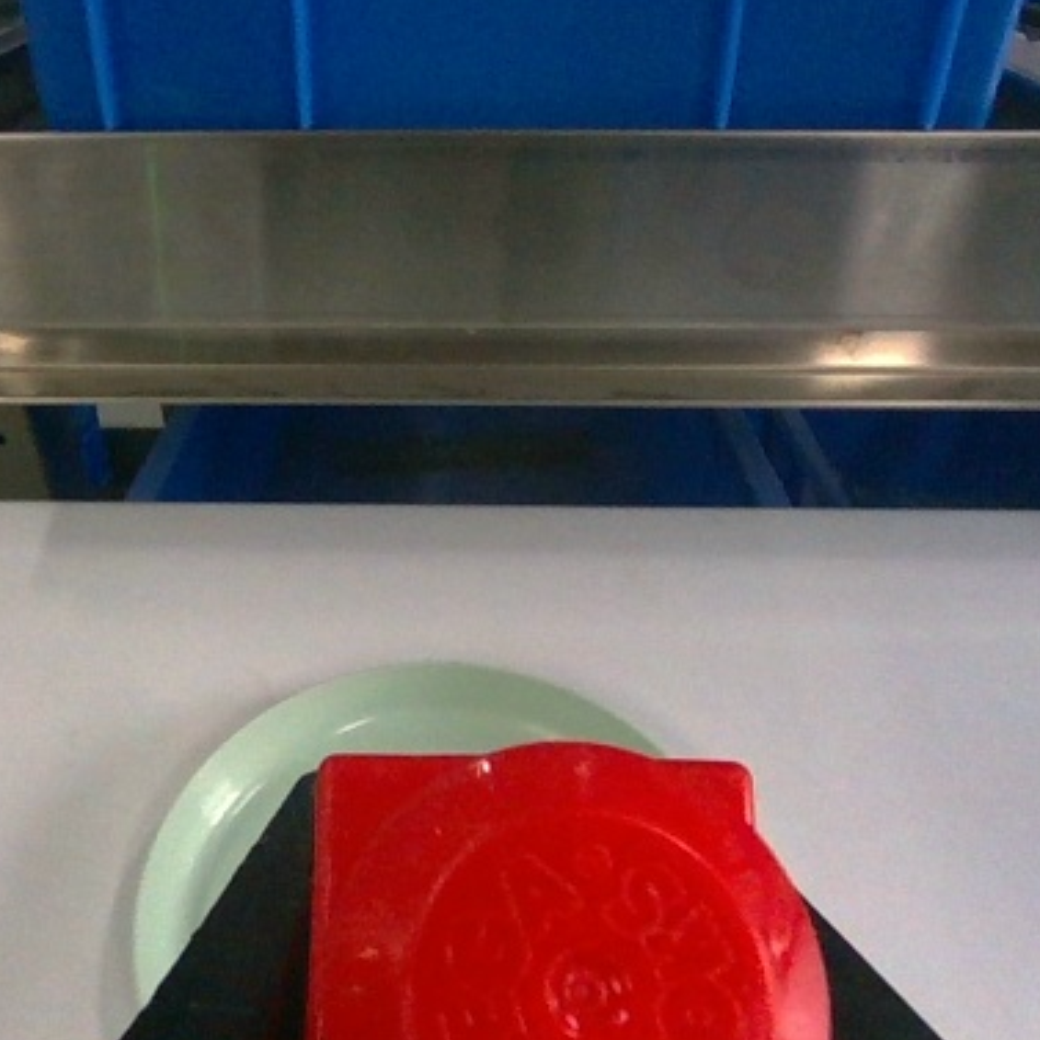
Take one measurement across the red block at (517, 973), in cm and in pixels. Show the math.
True size ≈ 3.1 cm
Edges: (310, 973), (826, 973)
Size in pixels = 826 - 310 = 516 px
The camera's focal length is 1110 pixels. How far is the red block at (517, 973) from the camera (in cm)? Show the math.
Distance from the camera = focal length × true size / size in pixels = 1110 × 3.1 / 516 = 6.7 cm
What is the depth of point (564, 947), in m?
0.064
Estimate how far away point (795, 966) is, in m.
0.064
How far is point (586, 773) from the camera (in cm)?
7.4
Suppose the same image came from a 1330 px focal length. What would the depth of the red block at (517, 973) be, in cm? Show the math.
Distance from the camera = focal length × true size / size in pixels = 1330 × 3.1 / 516 = 8.0 cm
